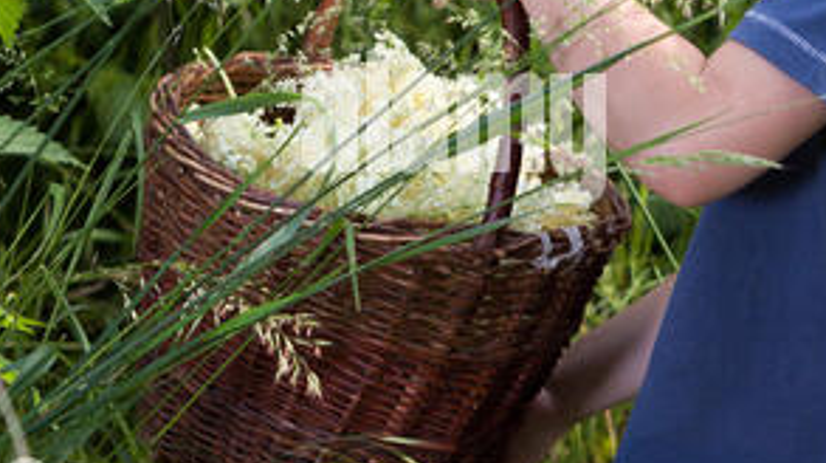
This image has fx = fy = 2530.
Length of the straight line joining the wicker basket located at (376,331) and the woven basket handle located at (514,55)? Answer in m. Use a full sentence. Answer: The distance separating the wicker basket located at (376,331) and the woven basket handle located at (514,55) is roughly 0.19 m.
